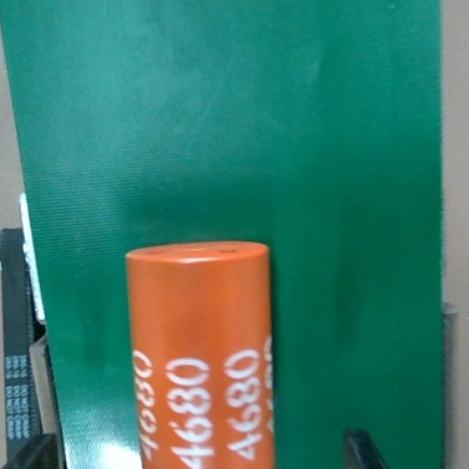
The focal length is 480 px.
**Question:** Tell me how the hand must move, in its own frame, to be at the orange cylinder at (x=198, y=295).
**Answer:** 0.0 centimeters to the left, 5.4 centimeters up and 1.8 centimeters back

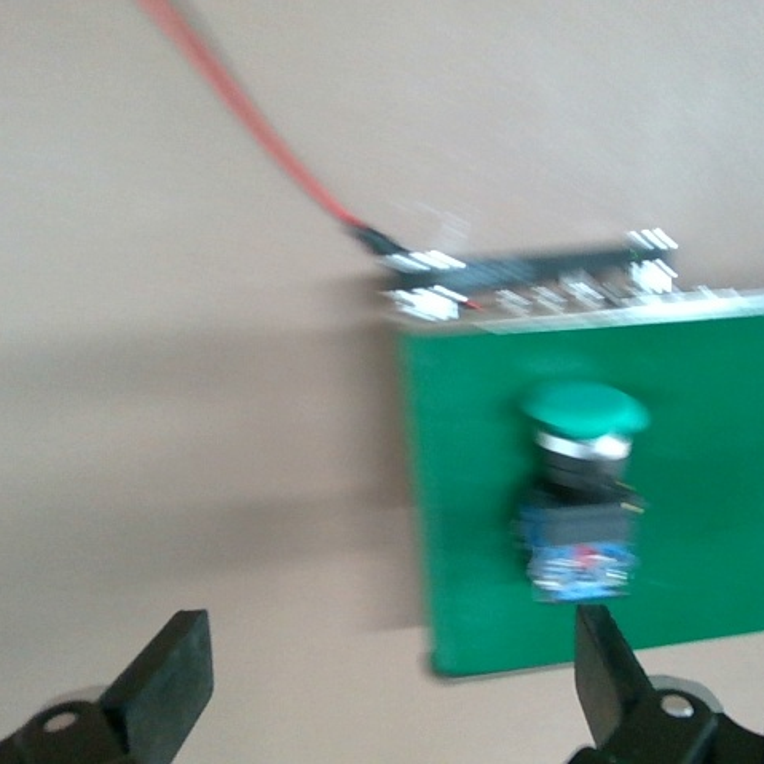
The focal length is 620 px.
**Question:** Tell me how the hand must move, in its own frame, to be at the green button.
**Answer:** 6.0 centimeters to the right, 4.8 centimeters up and 7.1 centimeters forward

